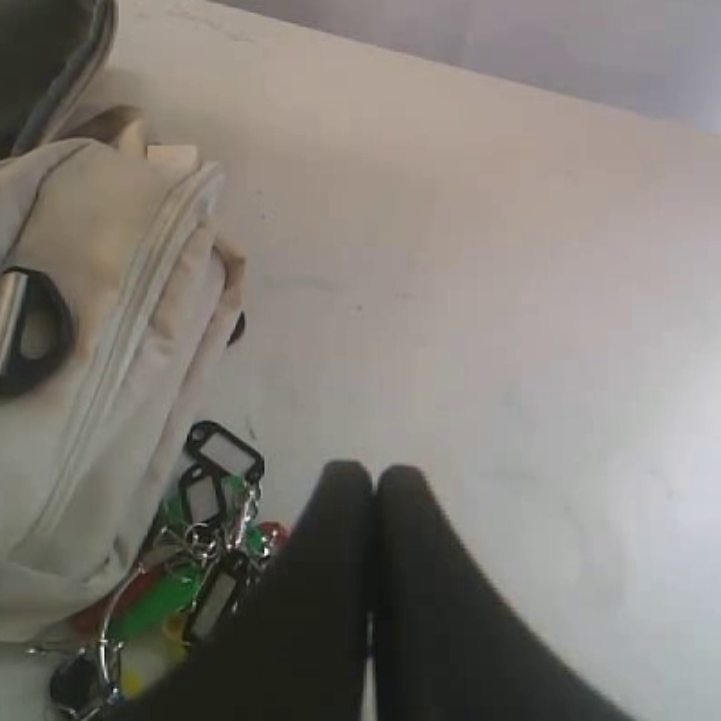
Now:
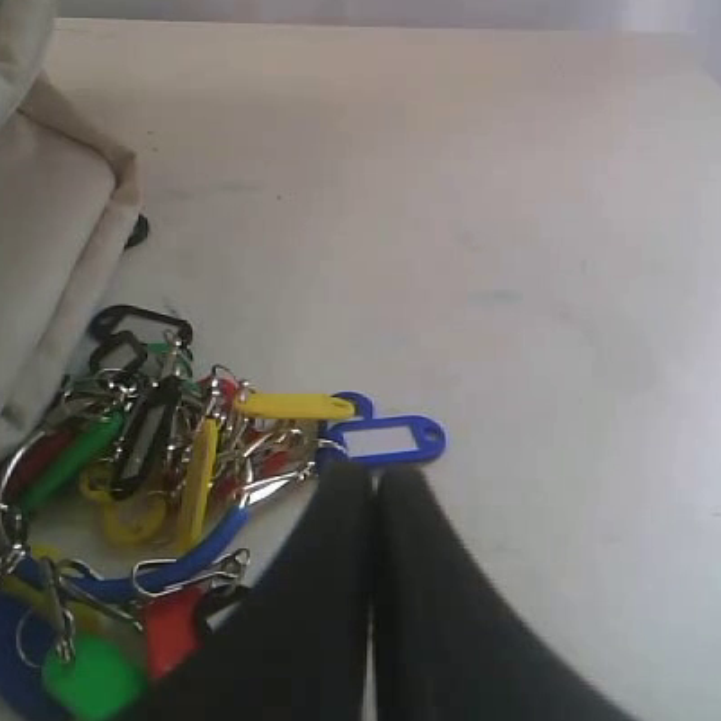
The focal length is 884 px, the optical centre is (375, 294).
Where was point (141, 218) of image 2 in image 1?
[240, 318]
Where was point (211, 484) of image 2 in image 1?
hidden
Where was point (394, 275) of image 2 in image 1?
[440, 431]
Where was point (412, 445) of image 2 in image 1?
hidden
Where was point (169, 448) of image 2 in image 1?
hidden
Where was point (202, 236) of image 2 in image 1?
[287, 345]
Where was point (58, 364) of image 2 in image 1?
[158, 490]
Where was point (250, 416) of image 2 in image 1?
hidden
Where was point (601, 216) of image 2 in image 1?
[633, 397]
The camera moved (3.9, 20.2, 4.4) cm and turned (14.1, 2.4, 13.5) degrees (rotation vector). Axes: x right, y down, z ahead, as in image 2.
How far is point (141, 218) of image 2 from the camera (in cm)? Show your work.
Match in image 1: (240, 318)
Lens distortion: small
With the camera's turn undone = (240, 318) rotated by (-14.1, -2.4, -13.5) degrees = (232, 578)
Disparity in y = 578 - 218 = 360 px
Pixels from centre = 578 - 294 = 284 px
Depth = (focal length * move down - pixels from centre * move ahead) / disparity = (884 * 20.2 - 284 * 4.4) / 360 = (17856.8 - 1249.6) / 360 = 16607.2 / 360 = 46.1 cm
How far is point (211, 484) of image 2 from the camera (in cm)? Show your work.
Match in image 1: hidden, so can't triangulate
Depth by eye: about 30.7 cm
